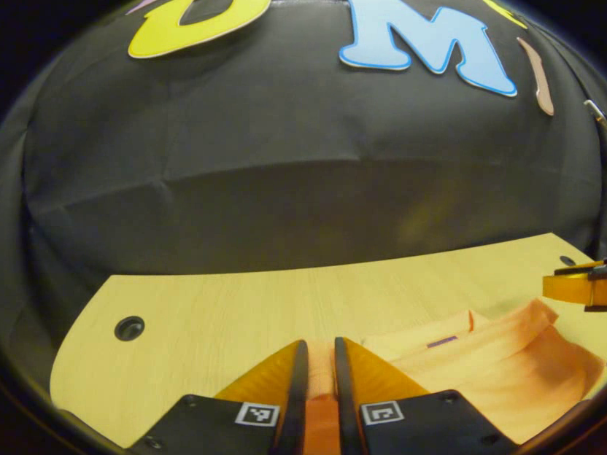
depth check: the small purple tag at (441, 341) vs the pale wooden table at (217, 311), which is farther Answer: pale wooden table
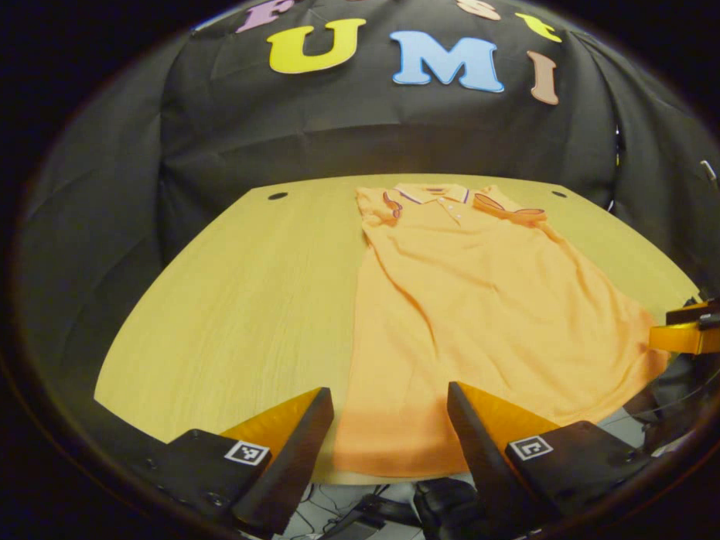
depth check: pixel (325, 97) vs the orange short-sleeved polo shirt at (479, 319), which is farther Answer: pixel (325, 97)
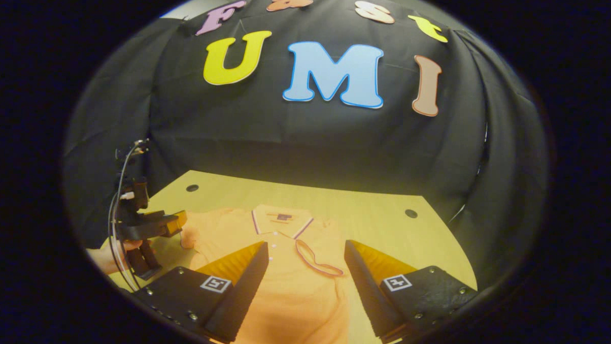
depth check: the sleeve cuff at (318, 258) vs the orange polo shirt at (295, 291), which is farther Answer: sleeve cuff
